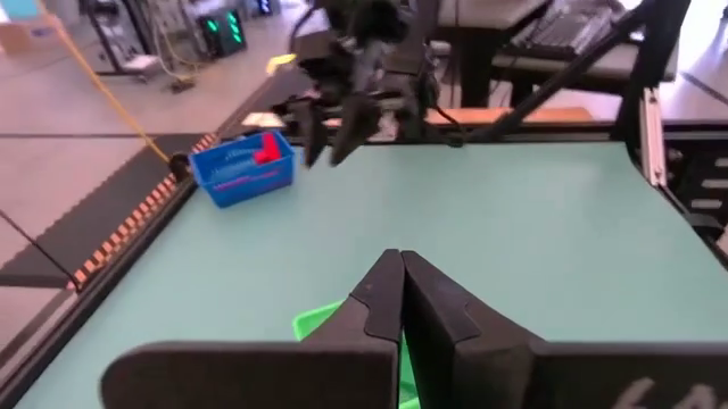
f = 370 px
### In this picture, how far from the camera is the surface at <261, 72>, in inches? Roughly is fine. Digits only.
148

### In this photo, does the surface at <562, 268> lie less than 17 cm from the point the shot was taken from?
No

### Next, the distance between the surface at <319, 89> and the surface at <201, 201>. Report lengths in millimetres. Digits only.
290

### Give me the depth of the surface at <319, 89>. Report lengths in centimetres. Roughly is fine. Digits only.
45

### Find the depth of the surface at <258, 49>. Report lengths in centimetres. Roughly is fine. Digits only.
454

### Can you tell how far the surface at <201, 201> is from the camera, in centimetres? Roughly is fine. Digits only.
60

